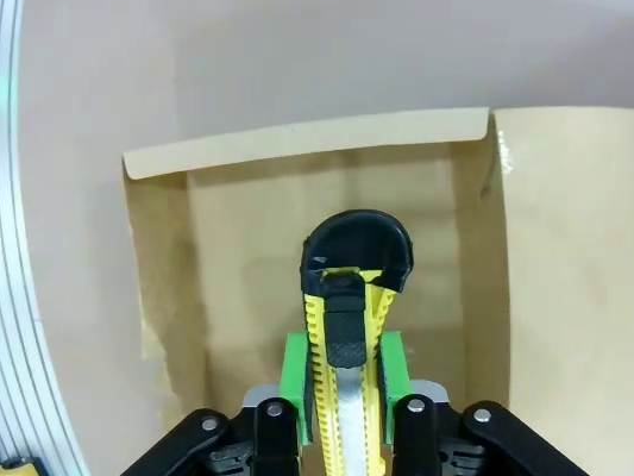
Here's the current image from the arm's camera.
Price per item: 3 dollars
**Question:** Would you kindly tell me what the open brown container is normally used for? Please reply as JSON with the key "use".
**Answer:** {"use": "storing or packaging items"}

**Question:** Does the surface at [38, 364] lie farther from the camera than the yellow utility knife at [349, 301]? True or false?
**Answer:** true

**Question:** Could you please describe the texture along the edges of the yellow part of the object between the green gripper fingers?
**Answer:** The yellow edges have a row of small, evenly spaced ridges or notches.

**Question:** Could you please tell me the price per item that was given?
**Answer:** 3 dollars

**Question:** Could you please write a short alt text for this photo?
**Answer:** A gripper with green fingers holds a yellow and black utility knife over an open cardboard box.

